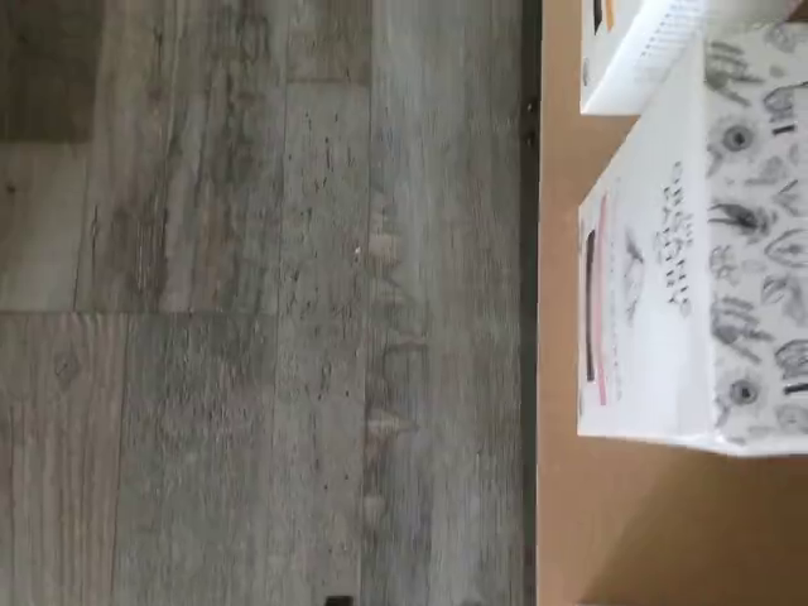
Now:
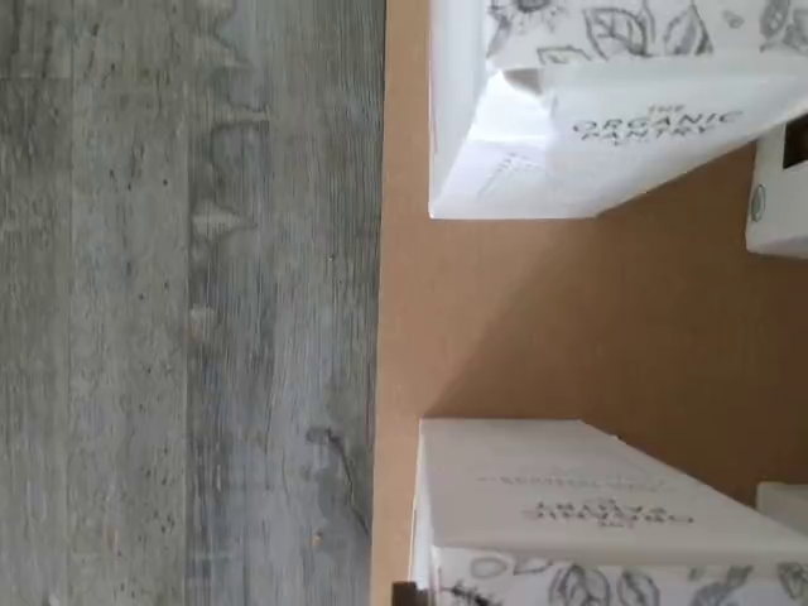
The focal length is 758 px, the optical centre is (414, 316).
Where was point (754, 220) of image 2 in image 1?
out of view
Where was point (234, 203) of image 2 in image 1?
[400, 410]
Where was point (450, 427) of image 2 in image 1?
out of view
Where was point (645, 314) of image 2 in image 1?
[757, 517]
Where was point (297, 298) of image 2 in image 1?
[451, 489]
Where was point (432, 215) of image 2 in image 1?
[579, 432]
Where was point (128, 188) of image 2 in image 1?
[318, 399]
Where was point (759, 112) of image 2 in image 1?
out of view
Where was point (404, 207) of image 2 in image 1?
[557, 428]
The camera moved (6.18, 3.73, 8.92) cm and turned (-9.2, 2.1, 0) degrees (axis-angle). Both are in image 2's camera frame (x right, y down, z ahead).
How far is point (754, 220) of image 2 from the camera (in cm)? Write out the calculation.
Match in image 1: out of view, so can't triangulate
Depth by eye ≈ 29.5 cm
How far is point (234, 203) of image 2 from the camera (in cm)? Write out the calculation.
Match in image 1: (400, 410)
Lens distortion: small
Without the rotation = (400, 410) rotated by (9.2, -2.1, 0) degrees = (372, 288)
Disparity in x = 372 - 234 = 138 px
Pixels from centre = 372 - 414 = -42 px
Depth = (focal length × move right - pixels from centre × move ahead) / disparity = (758 × 6.18 - (-42) × 8.92) / 138 = (4684.44 - (-374.64)) / 138 = 5059.08 / 138 = 36.7 cm
